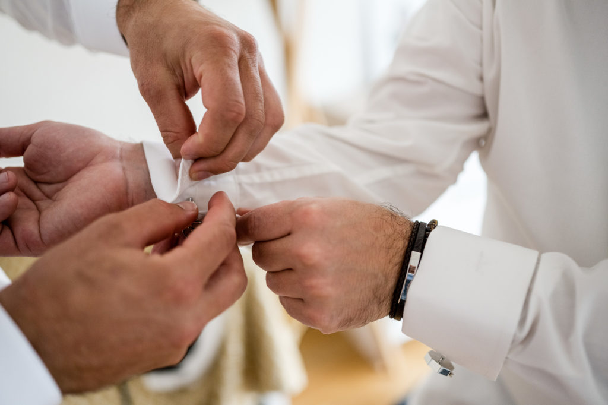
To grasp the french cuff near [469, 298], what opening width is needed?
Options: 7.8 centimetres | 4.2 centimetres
7.8 centimetres
